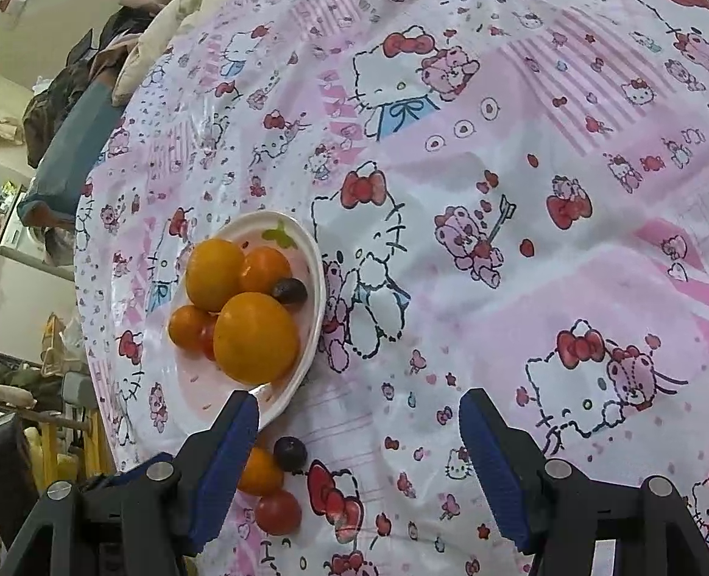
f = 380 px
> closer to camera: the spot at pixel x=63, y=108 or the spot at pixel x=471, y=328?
the spot at pixel x=471, y=328
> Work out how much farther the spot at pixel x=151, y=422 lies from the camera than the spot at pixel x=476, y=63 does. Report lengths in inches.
4 inches
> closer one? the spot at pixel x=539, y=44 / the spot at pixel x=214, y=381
the spot at pixel x=539, y=44
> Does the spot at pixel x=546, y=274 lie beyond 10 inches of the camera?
no
